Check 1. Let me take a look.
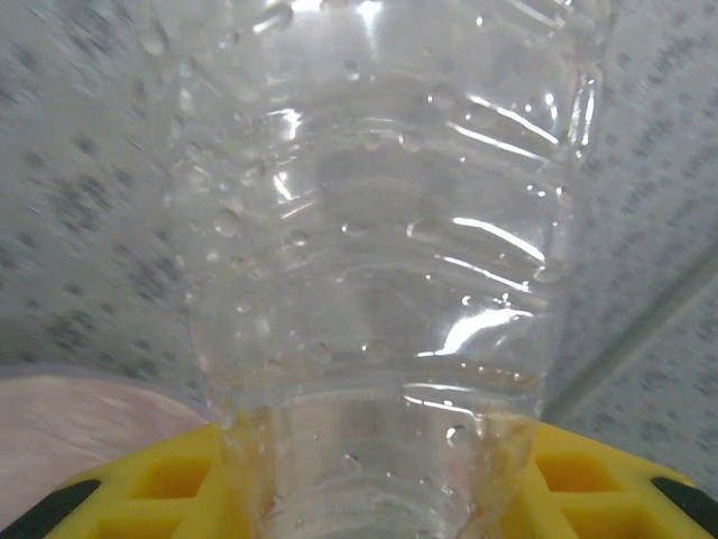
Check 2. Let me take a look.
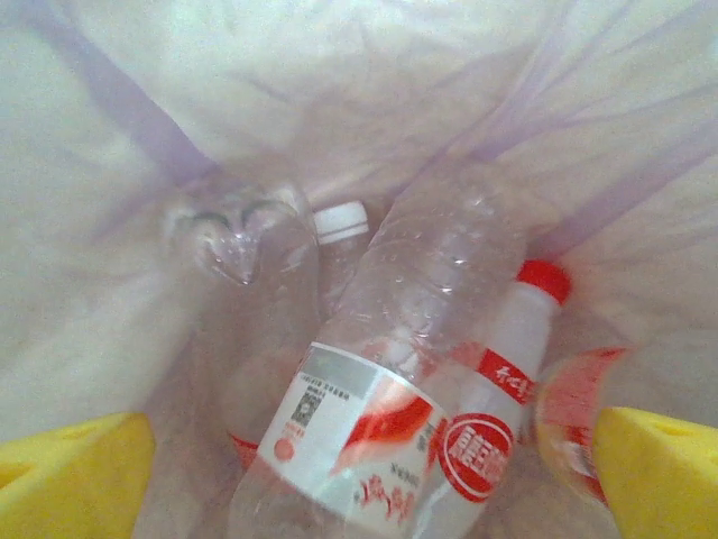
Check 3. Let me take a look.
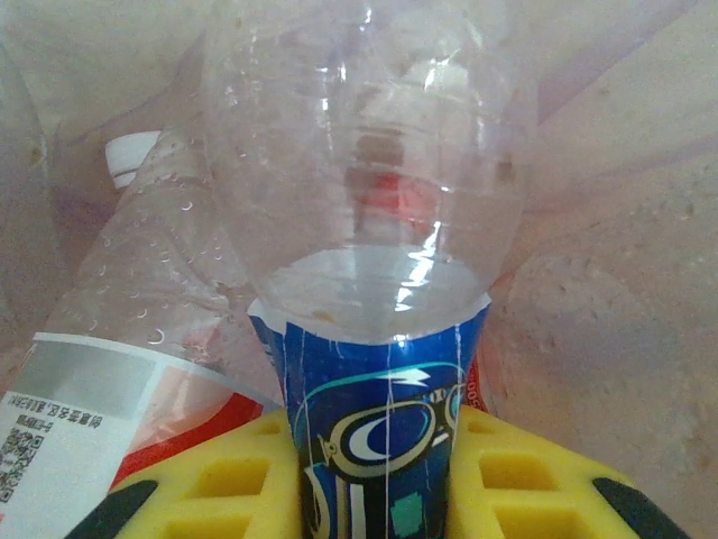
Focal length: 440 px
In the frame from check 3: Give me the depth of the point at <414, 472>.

The point at <414, 472> has a depth from the camera of 6.0cm.

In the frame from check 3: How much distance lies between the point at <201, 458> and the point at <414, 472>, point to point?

The direct distance between the point at <201, 458> and the point at <414, 472> works out to 3.4cm.

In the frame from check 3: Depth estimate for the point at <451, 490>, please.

From the look of it, the point at <451, 490> is 6.3cm from the camera.

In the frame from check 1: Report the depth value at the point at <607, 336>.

The camera is separated from the point at <607, 336> by 78.3cm.

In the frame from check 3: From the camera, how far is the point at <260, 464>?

From the look of it, the point at <260, 464> is 7.0cm from the camera.

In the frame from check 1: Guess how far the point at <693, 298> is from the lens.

From the look of it, the point at <693, 298> is 71.5cm from the camera.

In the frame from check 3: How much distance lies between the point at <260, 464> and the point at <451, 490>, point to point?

The distance from the point at <260, 464> to the point at <451, 490> is 3.0cm.

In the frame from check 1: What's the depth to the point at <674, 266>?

The photo places the point at <674, 266> at a depth of 69.8cm.

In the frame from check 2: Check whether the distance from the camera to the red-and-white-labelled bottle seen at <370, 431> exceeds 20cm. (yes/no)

no

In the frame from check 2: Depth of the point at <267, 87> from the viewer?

Relative to the camera, the point at <267, 87> sits at a depth of 15.5cm.

